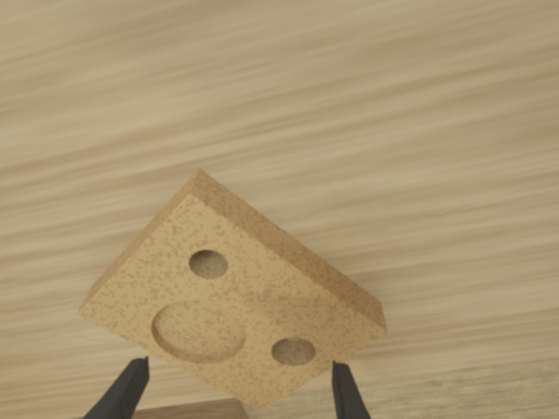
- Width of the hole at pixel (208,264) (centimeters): 1.4
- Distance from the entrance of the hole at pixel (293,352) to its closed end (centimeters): 1.3
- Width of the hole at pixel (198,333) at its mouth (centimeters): 3.7
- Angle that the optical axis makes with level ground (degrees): 56
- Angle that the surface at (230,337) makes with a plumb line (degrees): 90
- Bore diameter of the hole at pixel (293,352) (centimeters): 1.8
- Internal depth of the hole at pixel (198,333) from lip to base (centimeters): 0.5
